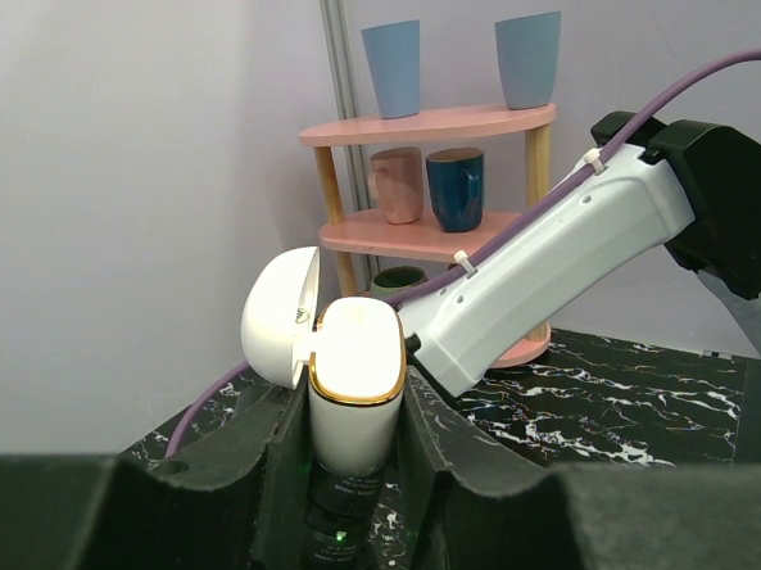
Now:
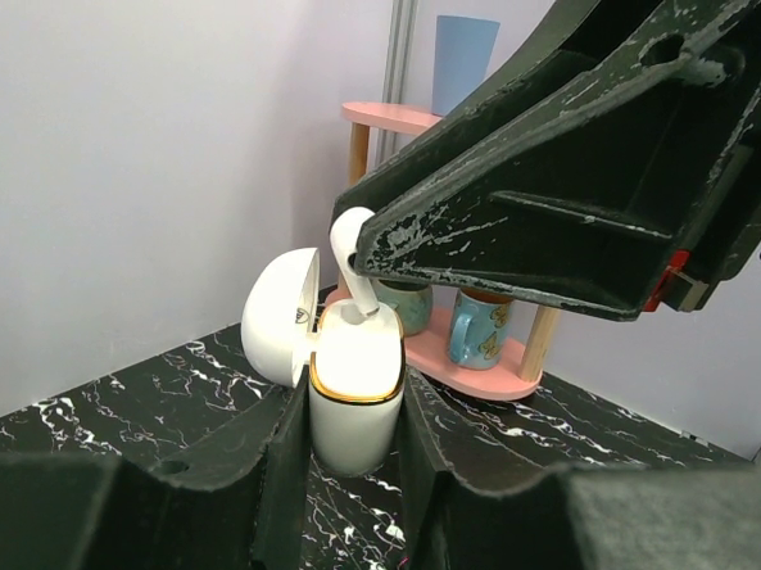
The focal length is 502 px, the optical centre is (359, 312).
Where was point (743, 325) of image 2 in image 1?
hidden
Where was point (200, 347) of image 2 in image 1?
[229, 387]
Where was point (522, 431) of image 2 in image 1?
[542, 389]
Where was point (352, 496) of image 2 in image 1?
[390, 485]
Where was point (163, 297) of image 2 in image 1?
[183, 349]
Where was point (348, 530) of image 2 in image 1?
[391, 517]
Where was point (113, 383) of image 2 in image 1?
[157, 437]
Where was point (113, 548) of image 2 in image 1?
on the gripper
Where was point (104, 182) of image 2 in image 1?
[104, 261]
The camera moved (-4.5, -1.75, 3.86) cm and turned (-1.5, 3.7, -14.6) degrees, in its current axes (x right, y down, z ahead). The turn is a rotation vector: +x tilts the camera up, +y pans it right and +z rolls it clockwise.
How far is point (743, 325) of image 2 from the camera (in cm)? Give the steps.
In image 1: hidden, so can't triangulate
Depth ≈ 69.2 cm
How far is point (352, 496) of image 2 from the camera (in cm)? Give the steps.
In image 1: (390, 485)
Lens distortion: small
Without the rotation = (390, 485) rotated by (1.5, -3.7, 14.6) degrees = (315, 469)
Shift in x = 315 − 352 = -37 px
Pixels from centre = 315 − 359 = -44 px
Depth = (focal length × move right − pixels from centre × move ahead) / shift = (502 × (-4.5) − (-44) × 3.86) / (-37) = (-2259 − (-169.84)) / (-37) = -2089.16 / (-37) = 56.5 cm
